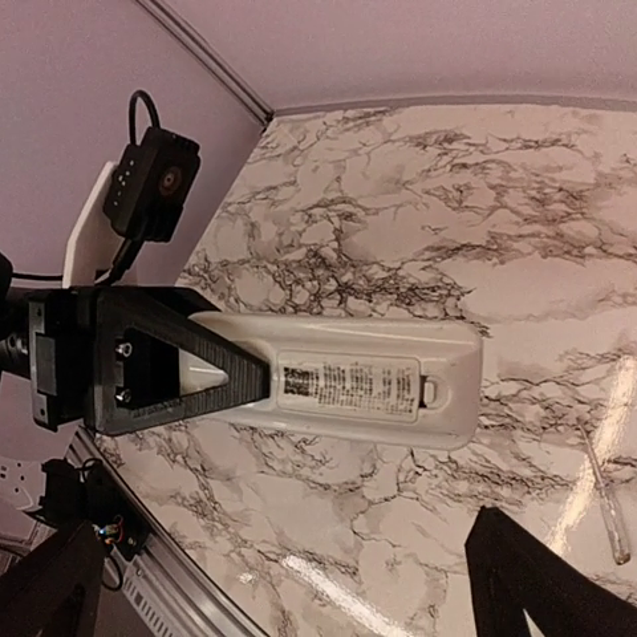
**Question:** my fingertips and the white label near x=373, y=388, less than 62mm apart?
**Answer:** no

